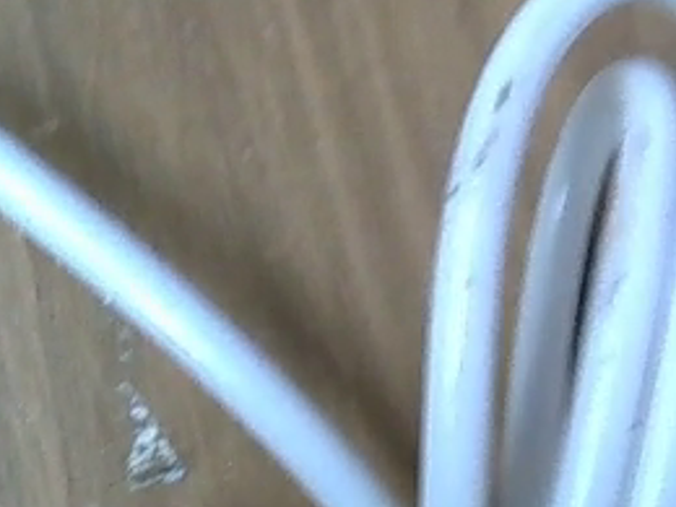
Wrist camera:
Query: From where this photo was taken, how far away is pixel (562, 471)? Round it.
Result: I'd estimate 4 inches.
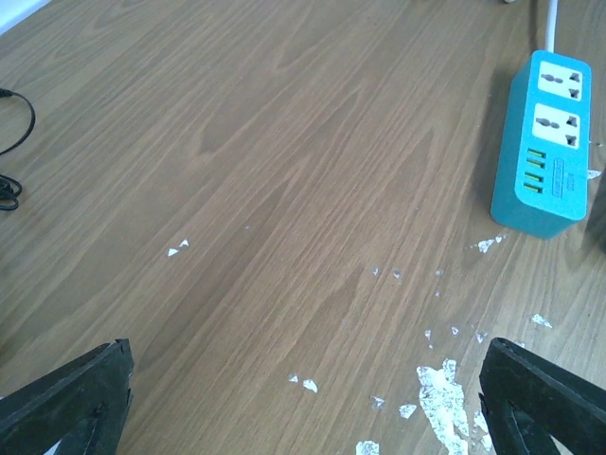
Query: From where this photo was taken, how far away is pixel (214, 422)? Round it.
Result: I'd estimate 8 inches.
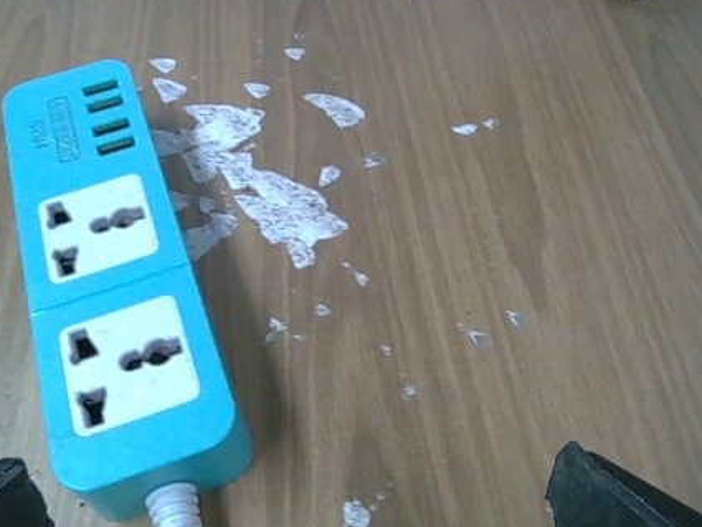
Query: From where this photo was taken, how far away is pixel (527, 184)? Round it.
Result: I'd estimate 10 inches.
